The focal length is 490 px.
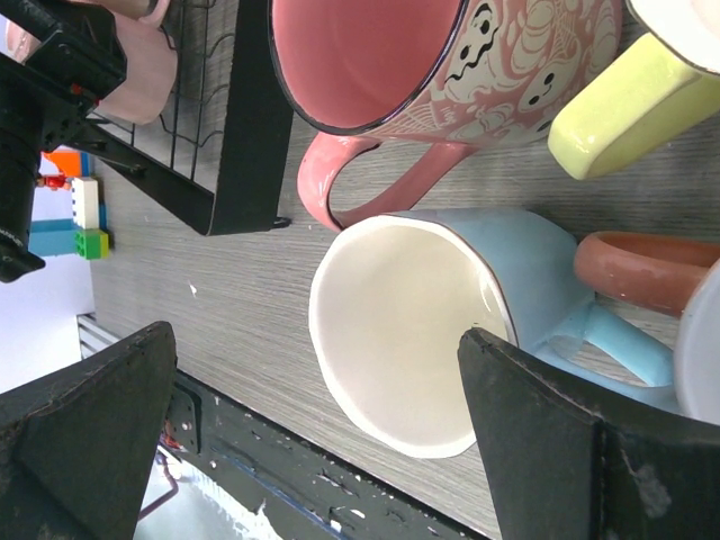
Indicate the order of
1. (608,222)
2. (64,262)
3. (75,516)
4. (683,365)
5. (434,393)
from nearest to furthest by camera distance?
(75,516), (683,365), (434,393), (608,222), (64,262)

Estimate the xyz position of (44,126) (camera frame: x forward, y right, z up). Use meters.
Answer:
(0.321, -0.219, 0.100)

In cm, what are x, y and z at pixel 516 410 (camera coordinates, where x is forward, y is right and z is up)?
(10.7, 3.4, -3.0)

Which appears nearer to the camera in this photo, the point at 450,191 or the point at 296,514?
the point at 450,191

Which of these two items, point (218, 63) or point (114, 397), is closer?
point (114, 397)

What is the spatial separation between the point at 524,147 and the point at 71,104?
28.7cm

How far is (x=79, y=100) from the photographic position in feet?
1.046

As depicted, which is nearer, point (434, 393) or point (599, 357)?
point (434, 393)

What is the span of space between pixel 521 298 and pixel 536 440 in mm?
61

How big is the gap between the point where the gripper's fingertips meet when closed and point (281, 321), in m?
0.251

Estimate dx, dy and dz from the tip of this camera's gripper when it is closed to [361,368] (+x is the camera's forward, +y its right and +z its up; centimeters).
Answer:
(4.2, 1.4, -1.9)

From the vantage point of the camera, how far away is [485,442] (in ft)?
0.415

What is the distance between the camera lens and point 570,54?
175 millimetres

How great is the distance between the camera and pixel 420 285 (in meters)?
0.194

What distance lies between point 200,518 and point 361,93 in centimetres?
54.1

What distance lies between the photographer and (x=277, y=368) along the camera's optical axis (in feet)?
1.333

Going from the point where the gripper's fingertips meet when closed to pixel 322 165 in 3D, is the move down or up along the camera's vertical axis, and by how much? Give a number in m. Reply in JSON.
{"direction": "up", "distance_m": 0.058}

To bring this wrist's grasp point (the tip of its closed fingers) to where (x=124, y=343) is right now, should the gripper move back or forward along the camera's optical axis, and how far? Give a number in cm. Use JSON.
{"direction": "back", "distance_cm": 3.3}

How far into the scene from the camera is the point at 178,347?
53.4 centimetres

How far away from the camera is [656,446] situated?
0.208 feet

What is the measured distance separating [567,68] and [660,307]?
9.2 cm

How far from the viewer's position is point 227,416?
476 millimetres

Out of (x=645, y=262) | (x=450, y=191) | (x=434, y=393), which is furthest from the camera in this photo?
(x=450, y=191)

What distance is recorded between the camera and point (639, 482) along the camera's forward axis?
0.067m

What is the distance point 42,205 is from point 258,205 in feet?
1.567

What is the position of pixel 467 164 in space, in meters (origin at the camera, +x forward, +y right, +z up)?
(0.262, 0.056, 0.056)
